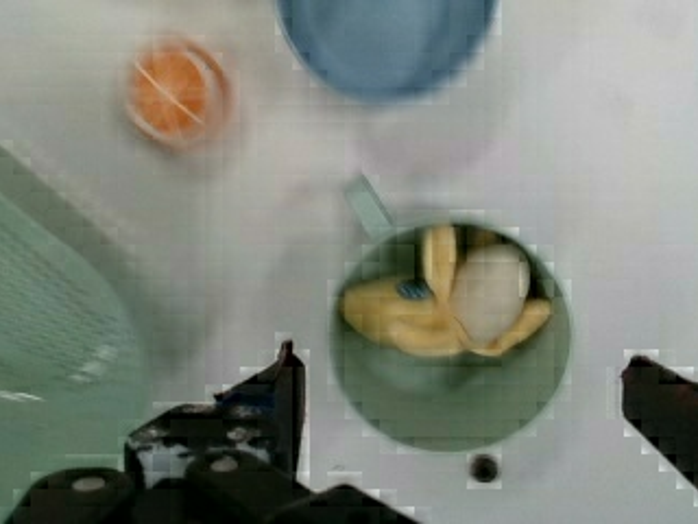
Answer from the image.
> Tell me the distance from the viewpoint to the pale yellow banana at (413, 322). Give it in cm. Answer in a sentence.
The depth of the pale yellow banana at (413, 322) is 37.6 cm.
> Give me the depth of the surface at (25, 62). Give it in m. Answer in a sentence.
From the lens, the surface at (25, 62) is about 0.404 m away.
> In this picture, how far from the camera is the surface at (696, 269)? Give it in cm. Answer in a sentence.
The surface at (696, 269) appears at a camera distance of 41.4 cm.
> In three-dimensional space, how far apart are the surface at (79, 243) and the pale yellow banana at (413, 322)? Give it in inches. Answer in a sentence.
The surface at (79, 243) and the pale yellow banana at (413, 322) sit about 8.2 in from each other.
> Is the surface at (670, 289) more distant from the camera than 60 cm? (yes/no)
no
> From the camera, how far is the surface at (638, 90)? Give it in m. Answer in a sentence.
The distance from the camera to the surface at (638, 90) is 0.412 m.
